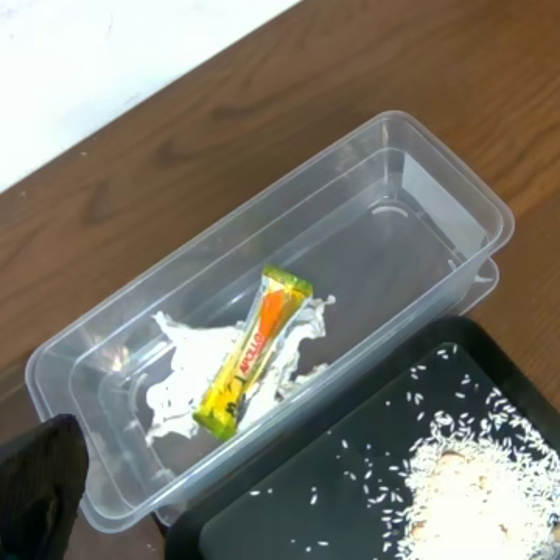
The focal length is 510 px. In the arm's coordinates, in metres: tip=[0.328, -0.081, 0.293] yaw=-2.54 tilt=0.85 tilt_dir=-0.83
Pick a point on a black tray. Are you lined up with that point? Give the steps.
Black tray: pixel (237, 526)
Going straight down, the gripper lands at: (392, 491)
Offset right in the picture ≈ -0.114 m
Offset up in the picture ≈ -0.025 m
Picture right, in the arm's axes = (cos(yaw), sin(yaw)) = (cos(-2.54), sin(-2.54)) = (-0.824, -0.566)
Picture up, in the arm's axes = (-sin(yaw), cos(yaw)) = (0.566, -0.824)
Move = offset right × picture right + offset up × picture up = -0.114 × (-0.824, -0.566) + (-0.025) × (0.566, -0.824) = (0.080, 0.085) m
Goal = tip + move = (0.328, -0.081) + (0.080, 0.085) = (0.408, 0.004) m
Distance to move = √(0.080² + 0.085²) = 0.117 m
Lined up (within 0.02 m)? 0.117 ≥ 0.02, so no
